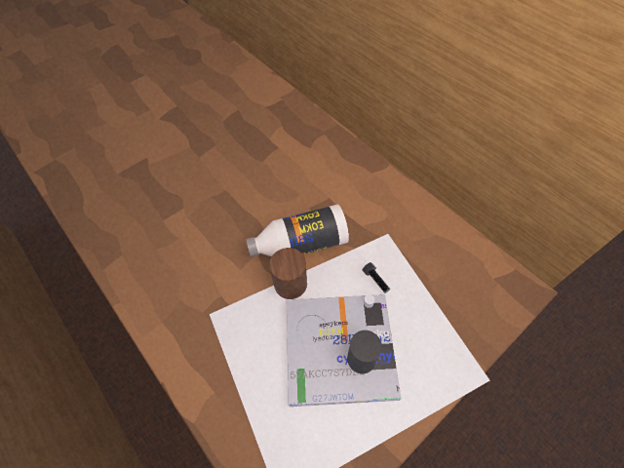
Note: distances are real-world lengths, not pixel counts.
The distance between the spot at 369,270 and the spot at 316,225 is 10.7 cm.
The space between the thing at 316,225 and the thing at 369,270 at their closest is 4.7 cm.
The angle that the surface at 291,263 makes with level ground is 0 deg.
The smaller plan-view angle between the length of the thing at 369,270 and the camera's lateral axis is 56 deg.
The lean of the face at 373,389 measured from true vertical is 90 deg.
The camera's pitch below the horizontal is 59 deg.
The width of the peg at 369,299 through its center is 1.5 cm.
